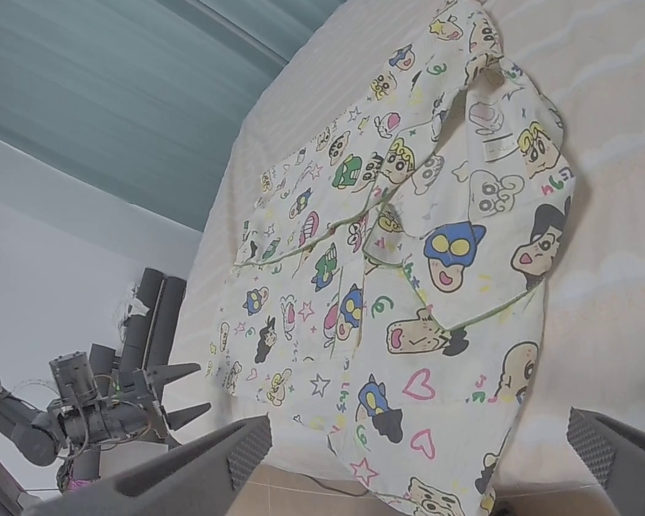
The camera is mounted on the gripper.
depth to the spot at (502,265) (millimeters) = 162
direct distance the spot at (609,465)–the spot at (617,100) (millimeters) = 226
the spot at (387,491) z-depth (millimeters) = 220
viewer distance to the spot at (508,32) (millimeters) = 250
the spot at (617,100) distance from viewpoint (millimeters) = 139
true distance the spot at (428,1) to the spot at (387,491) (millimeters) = 695
